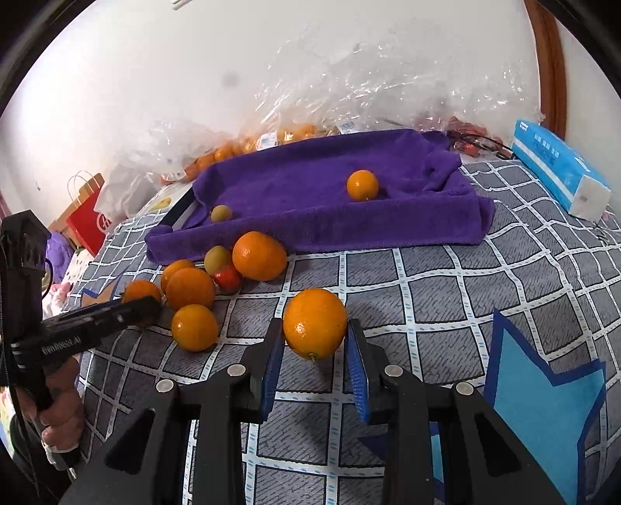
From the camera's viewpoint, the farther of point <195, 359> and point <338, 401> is point <195, 359>.
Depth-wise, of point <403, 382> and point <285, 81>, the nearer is point <403, 382>.
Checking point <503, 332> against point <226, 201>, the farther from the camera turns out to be point <226, 201>.
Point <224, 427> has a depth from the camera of 5.1 cm.
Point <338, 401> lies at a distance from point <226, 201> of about 28.5 cm.
